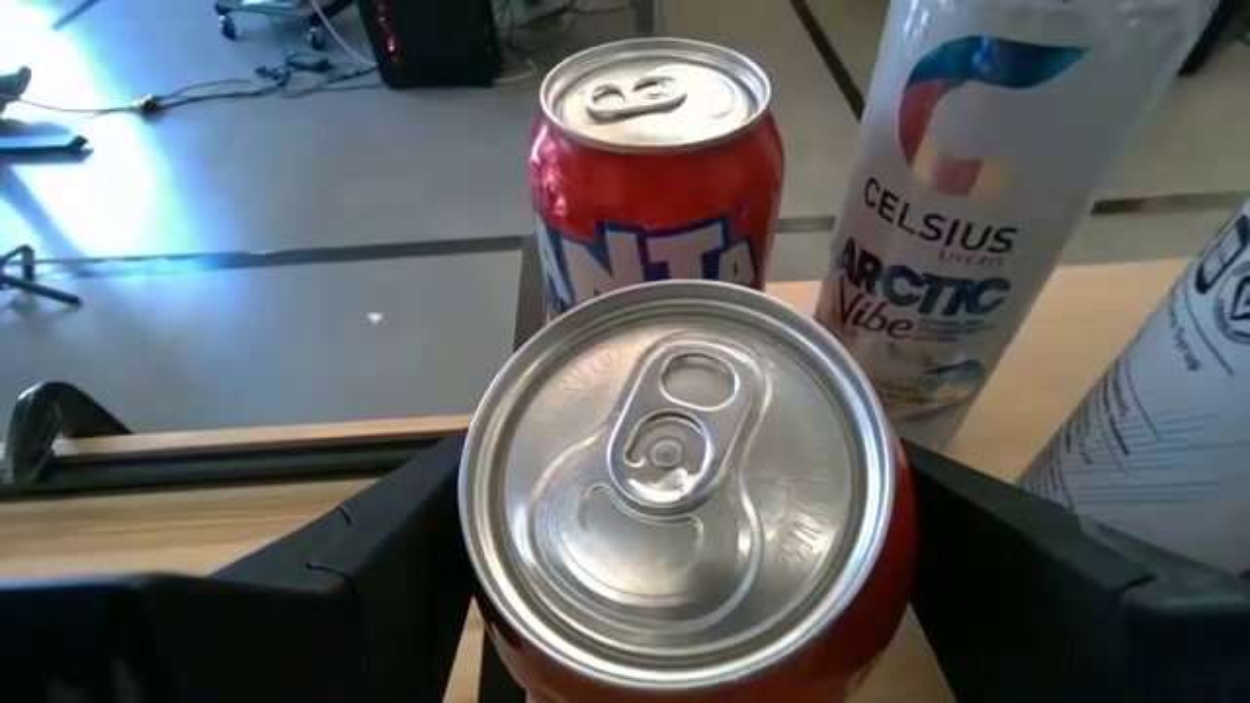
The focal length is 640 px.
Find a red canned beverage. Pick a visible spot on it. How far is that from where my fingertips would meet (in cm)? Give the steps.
Where the fingertips would meet: at (698, 461), depth ≈ 10.9 cm
Red canned beverage: at (657, 163), depth ≈ 13.6 cm
Forward = object depth − fingertip depth = 13.6 − 10.9 = 2.7 cm
Right of the fingertips ≈ -0.6 cm
Down from the fingertips ≈ -5.9 cm
Straight-line distance = √(forward² + right² + down²) = √(2.7² + (-0.6)² + (-5.9)²) = 6.5 cm
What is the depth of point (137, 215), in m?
2.180
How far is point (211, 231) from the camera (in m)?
2.104
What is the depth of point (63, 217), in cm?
218.7
